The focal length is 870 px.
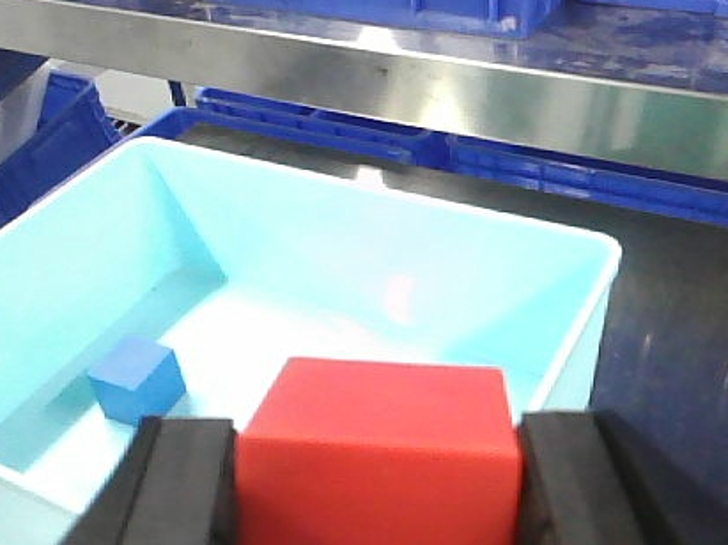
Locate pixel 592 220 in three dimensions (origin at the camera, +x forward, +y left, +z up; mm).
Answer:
(615, -161, 37)

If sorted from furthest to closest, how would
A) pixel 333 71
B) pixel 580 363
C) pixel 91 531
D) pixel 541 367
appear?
pixel 333 71
pixel 541 367
pixel 580 363
pixel 91 531

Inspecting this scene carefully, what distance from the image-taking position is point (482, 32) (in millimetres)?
644

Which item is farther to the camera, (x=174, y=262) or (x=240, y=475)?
(x=174, y=262)

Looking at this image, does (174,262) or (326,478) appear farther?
(174,262)

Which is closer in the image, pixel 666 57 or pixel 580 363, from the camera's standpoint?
pixel 580 363

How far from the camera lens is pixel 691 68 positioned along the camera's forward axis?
560 millimetres

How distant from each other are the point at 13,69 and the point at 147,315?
95.7 centimetres

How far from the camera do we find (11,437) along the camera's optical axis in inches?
19.14

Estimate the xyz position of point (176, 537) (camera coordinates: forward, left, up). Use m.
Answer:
(0.088, 0.018, -0.026)

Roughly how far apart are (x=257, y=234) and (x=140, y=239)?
75mm

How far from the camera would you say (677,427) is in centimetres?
45.9

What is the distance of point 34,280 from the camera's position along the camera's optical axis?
0.491 m

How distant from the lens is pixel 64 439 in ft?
1.589

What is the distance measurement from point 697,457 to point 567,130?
0.775ft

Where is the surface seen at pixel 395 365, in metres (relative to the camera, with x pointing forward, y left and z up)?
(0.133, -0.005, -0.014)

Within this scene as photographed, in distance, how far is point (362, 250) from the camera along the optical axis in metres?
0.505

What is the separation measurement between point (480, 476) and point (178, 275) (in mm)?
495

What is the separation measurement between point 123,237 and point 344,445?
1.513 feet

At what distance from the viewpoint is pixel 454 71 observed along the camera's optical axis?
0.604 meters

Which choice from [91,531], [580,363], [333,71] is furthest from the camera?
[333,71]

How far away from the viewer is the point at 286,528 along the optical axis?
106 millimetres

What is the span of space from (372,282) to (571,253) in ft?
0.427
